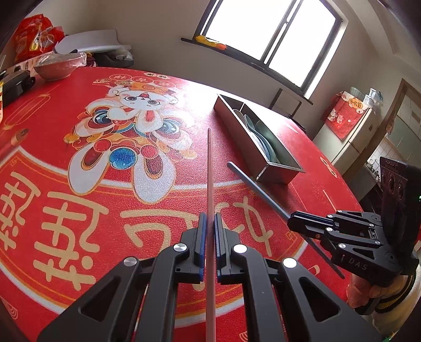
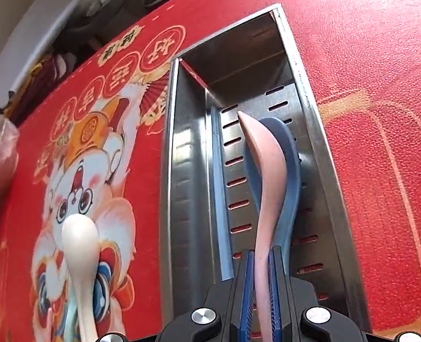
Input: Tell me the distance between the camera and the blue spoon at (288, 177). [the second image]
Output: 145 mm
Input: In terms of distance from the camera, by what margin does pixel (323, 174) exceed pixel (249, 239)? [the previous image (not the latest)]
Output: 247 mm
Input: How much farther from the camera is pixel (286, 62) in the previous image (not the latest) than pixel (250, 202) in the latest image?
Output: 1080 mm
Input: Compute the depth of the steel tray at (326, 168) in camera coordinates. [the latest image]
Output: 117 mm
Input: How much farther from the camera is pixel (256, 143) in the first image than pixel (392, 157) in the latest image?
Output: 97 mm
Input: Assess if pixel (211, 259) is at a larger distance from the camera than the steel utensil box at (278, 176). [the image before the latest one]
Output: no
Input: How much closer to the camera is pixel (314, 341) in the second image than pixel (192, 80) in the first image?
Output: 1106 mm
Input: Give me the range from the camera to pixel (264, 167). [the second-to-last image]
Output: 218 mm
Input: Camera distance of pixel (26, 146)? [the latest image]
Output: 529 mm
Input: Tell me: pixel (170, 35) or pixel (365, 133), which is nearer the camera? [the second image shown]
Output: pixel (365, 133)
